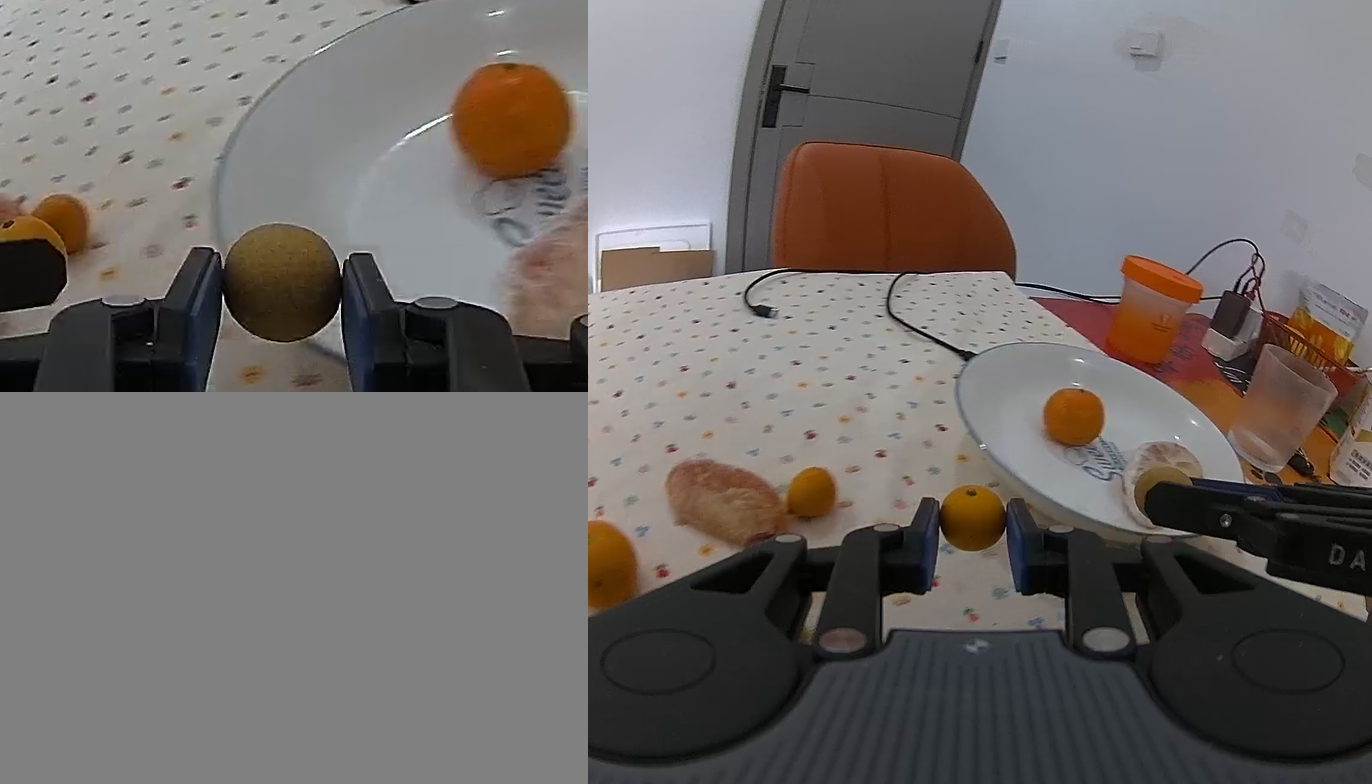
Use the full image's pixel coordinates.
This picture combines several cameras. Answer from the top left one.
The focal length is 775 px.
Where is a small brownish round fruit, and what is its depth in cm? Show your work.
Position in the image: (281, 282)
Opposite edges: (282, 224), (282, 342)
Span in pixels = 342 − 224 = 118 px
Physical span ≈ 2.1 cm
Distance = focal length × physical span / span in pixels = 775 × 2.1 / 118 = 13.8 cm
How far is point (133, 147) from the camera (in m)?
0.359
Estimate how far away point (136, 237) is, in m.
0.299
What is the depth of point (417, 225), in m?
0.258
